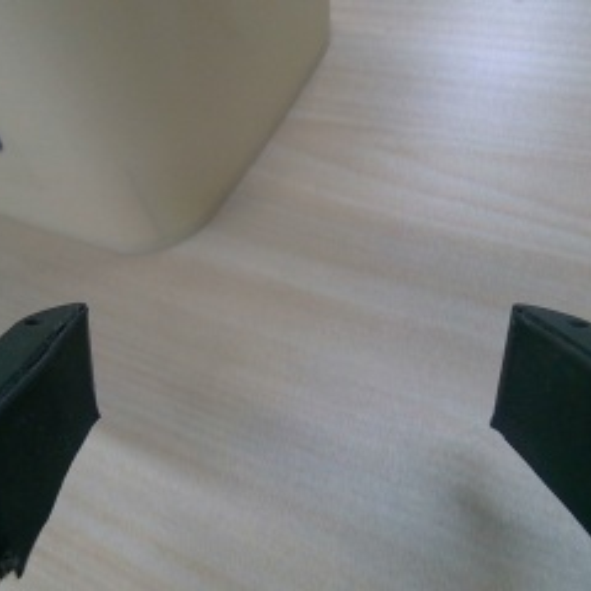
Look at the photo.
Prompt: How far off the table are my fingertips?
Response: 3 cm

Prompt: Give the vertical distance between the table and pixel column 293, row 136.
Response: 0 cm

